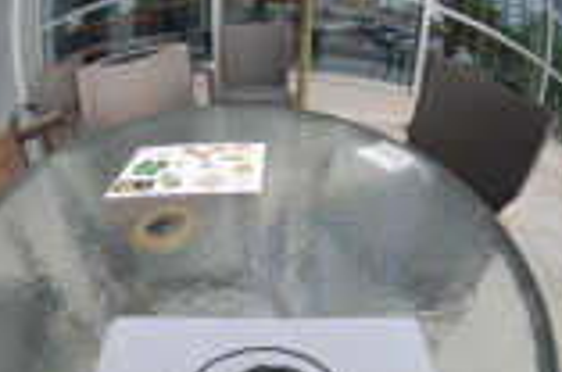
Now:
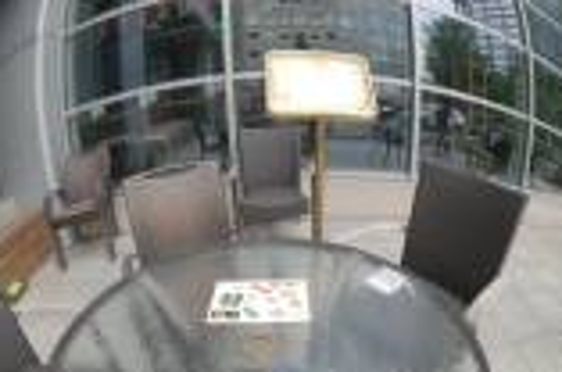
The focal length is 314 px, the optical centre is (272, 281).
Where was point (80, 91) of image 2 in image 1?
[59, 8]
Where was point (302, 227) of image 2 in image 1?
hidden
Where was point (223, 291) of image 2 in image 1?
[143, 158]
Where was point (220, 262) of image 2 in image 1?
[158, 132]
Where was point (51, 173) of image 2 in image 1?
[22, 89]
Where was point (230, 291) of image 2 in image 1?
[152, 158]
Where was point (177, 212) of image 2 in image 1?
[134, 99]
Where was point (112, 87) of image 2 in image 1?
out of view
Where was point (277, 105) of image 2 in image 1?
out of view
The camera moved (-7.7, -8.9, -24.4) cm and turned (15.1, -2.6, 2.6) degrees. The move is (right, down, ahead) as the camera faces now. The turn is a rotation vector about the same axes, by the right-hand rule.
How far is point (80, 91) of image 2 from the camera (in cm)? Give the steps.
Match in image 1: (59, 8)
Lens distortion: too large to triangulate
Depth by eye ≈ 241.7 cm
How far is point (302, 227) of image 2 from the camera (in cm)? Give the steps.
Match in image 1: hidden, so can't triangulate
Depth by eye ≈ 287.0 cm
